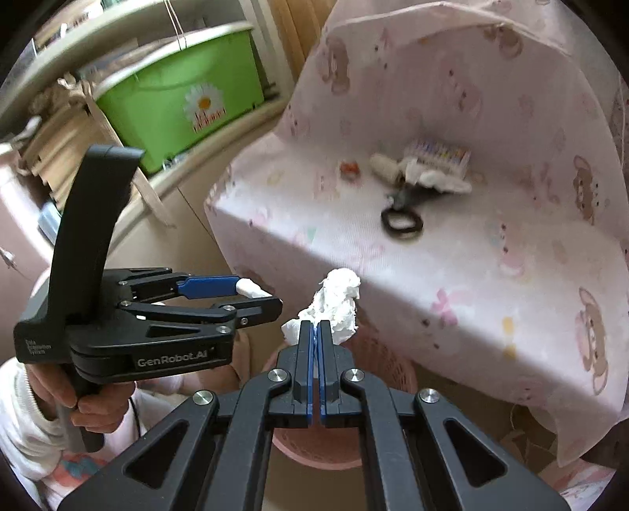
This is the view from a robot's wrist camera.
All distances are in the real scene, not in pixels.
The point at (398, 393) and the point at (498, 368) are 126 mm apart.
The range from the camera to the point at (498, 368) is 129 mm.
From the lens, the point at (398, 393) is about 73 mm away.
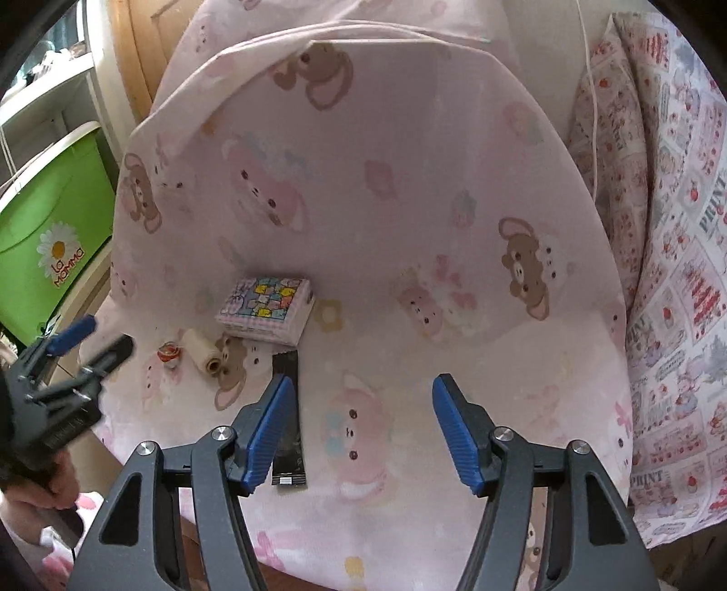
The point at (306, 498) and the point at (282, 164) are 214 mm apart.
The range from the camera to the point at (480, 220) is 188 mm.
From the lens, the point at (306, 498) is about 142 mm away.
